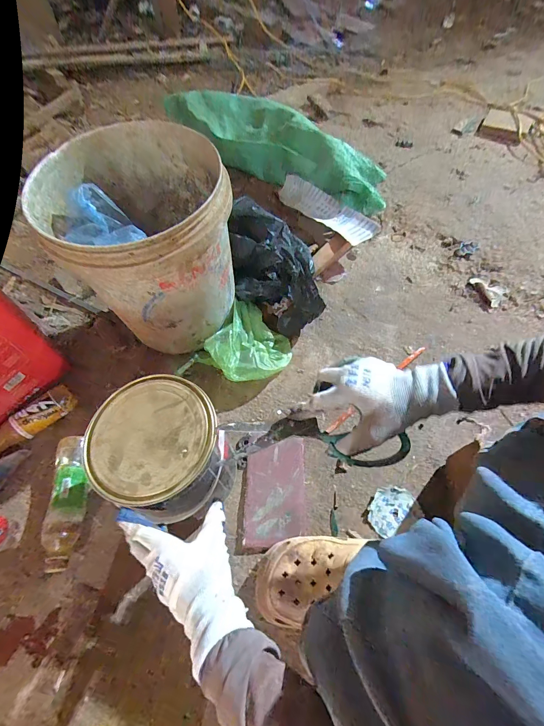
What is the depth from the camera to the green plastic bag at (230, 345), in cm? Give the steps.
Opposite edges: (242, 301), (182, 375)
Real span across the view ≈ 20.7 cm
Apparent span = √((242 − 182)² + (375 − 301)²) = 95 px
Focal length ≈ 320 px
Distance = focal length × real span / apparent span = 320 × 20.7 / 95 = 69.7 cm
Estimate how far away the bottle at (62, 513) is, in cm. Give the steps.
Opposite edges: (80, 436), (54, 573)
Real span across the view ≈ 23.7 cm
Apparent span = √((80 − 54)² + (573 − 436)²) = 139 px
Distance = focal length × real span / apparent span = 320 × 23.7 / 139 = 54.6 cm
